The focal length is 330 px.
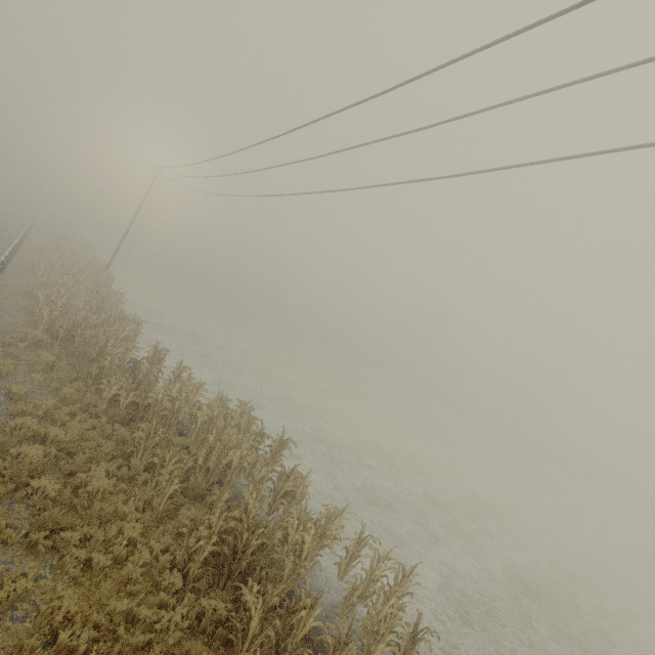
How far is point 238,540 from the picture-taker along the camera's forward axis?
24.4 feet

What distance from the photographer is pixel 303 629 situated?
21.7 feet

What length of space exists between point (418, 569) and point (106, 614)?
9949mm

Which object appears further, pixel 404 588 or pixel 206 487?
pixel 206 487

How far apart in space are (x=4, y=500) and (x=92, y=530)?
2.08 metres

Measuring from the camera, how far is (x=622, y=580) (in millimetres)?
19406

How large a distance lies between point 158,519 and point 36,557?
2.58 meters

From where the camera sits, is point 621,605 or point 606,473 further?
point 606,473

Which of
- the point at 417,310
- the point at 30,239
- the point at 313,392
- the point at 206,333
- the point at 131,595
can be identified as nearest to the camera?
the point at 131,595

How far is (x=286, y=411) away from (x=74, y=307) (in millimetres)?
13371

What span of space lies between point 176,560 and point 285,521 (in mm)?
2786

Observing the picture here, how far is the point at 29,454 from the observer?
26.3ft

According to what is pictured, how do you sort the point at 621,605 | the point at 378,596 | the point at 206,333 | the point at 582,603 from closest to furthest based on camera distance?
the point at 378,596 < the point at 582,603 < the point at 621,605 < the point at 206,333

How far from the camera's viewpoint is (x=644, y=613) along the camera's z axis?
16.5 meters

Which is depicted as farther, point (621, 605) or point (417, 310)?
point (417, 310)

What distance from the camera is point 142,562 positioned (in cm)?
720

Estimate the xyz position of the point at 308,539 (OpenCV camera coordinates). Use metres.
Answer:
(-0.50, 5.60, 8.63)

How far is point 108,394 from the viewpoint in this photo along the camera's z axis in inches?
465

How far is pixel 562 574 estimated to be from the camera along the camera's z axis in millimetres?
16547

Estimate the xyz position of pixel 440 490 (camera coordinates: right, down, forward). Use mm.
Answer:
(6960, 10047, 20156)
